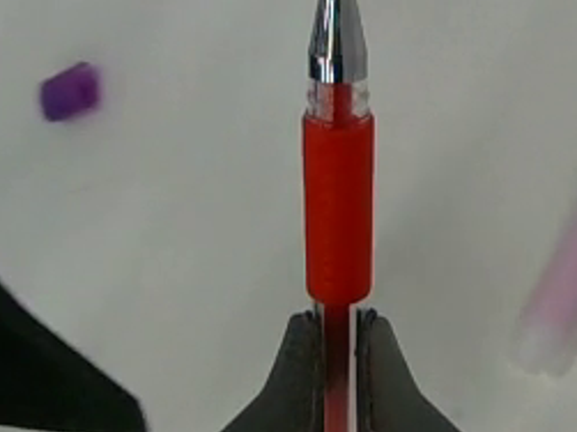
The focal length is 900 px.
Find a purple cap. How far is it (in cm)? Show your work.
Pixel: (72, 90)
Edges: (42, 105), (101, 79)
Size in the image = √((101 − 42)² + (105 − 79)²) = 64 px
Real size ≈ 3.5 cm
Depth = focal length × real size / size in the image = 900 × 3.5 / 64 = 49.2 cm
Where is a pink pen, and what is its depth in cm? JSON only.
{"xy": [562, 297], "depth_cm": 33.4}
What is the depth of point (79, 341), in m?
0.460
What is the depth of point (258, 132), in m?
0.424
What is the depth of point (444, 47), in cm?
38.1
